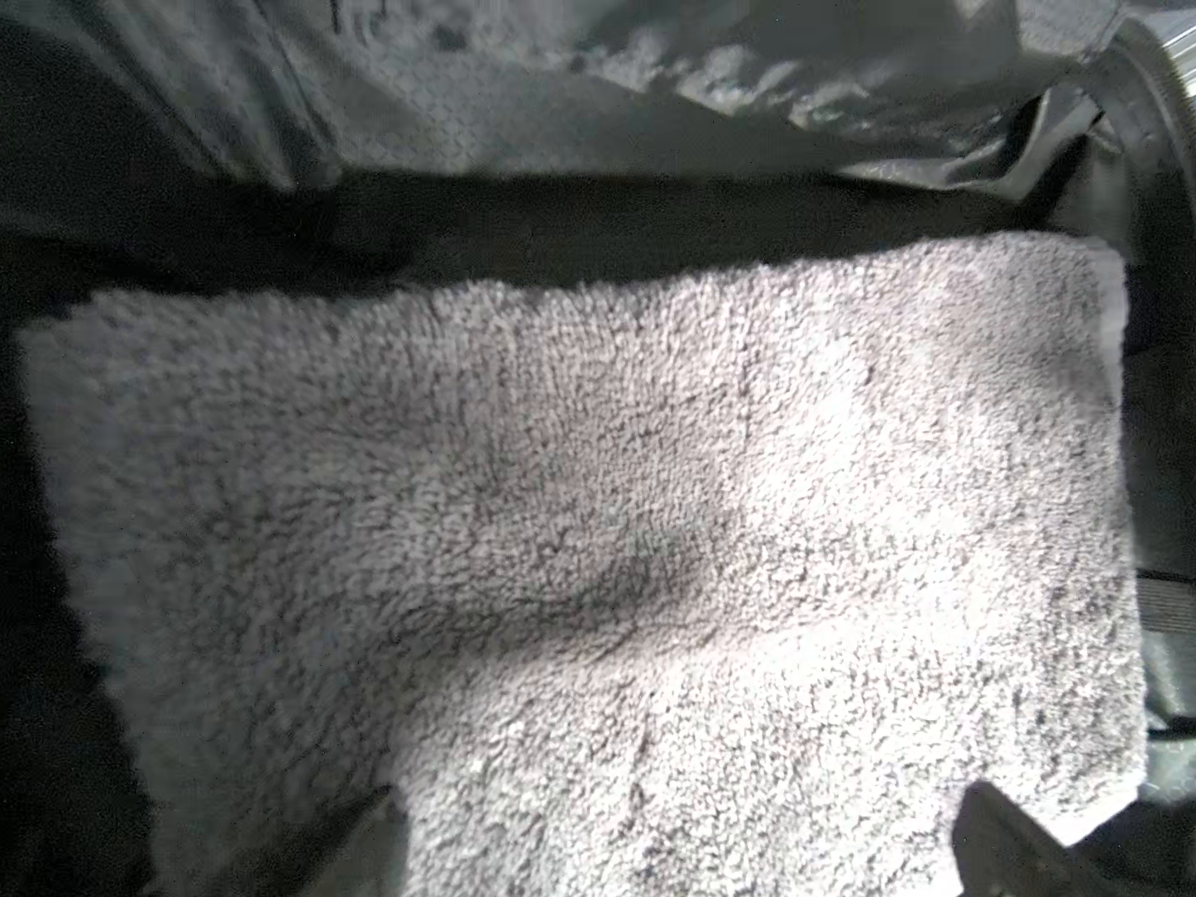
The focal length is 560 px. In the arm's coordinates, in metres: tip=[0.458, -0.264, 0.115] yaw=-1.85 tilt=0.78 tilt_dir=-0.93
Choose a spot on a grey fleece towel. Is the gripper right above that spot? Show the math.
Grey fleece towel: pixel (672, 567)
Where the gripper would land: (595, 761)
Offset right in the image ≈ 0.016 m
Offset up in the image ≈ 0.040 m
Image right, in the arm's axes = (cos(yaw), sin(yaw)) = (cos(-1.85), sin(-1.85)) = (-0.276, -0.961)
Image up, in the arm's axes = (-sin(yaw), cos(yaw)) = (0.961, -0.276)
Move = offset right · image right + offset up · image up = 0.016 · (-0.276, -0.961) + 0.040 · (0.961, -0.276) = (0.034, -0.026) m
New position = tip + move = (0.458, -0.264) + (0.034, -0.026) = (0.492, -0.290) m
Distance to move = √(0.034² + (-0.026)²) = 0.043 m
Lined up (within 0.02 m)? 0.043 ≥ 0.02, so no
